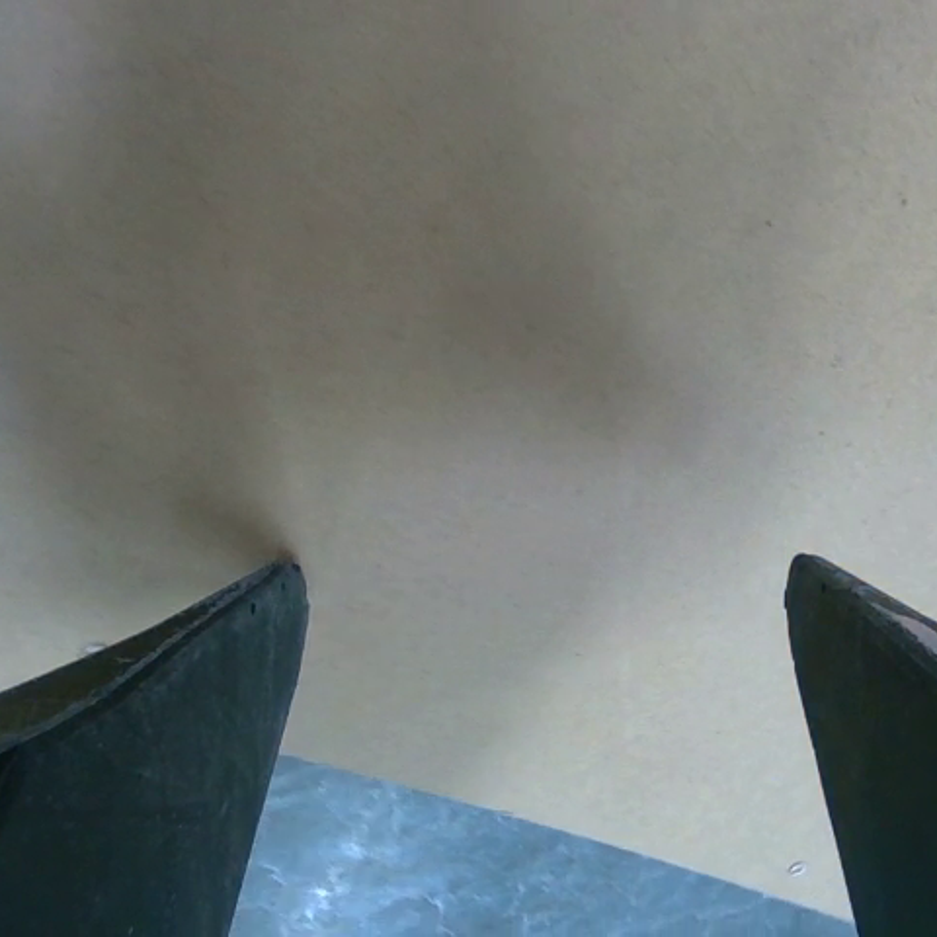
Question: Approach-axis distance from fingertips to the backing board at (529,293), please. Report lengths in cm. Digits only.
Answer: 3.1

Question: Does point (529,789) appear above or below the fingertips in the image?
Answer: below

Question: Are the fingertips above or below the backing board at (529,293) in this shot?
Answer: below

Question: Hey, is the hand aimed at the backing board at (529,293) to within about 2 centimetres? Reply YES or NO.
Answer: NO

